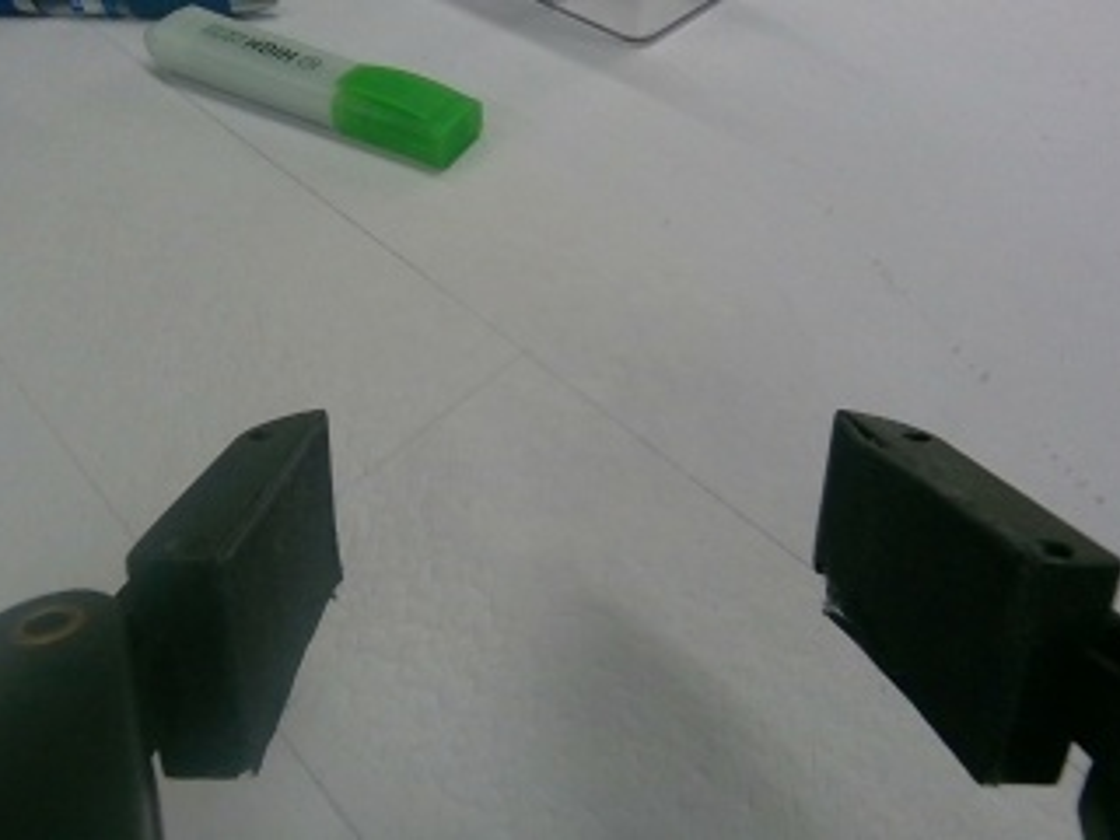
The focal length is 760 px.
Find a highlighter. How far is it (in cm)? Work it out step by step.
Pixel: (383, 106)
Endpoints: (300, 117), (322, 54)
Size in pixels = √((322 - 300)² + (117 - 54)²) = 67 px
Real size ≈ 2.1 cm
Distance from the camera = focal length · real size / size in pixels = 760 · 2.1 / 67 = 23.8 cm
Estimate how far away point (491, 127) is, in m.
0.237
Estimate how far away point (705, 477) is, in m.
0.163
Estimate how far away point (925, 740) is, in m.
0.132
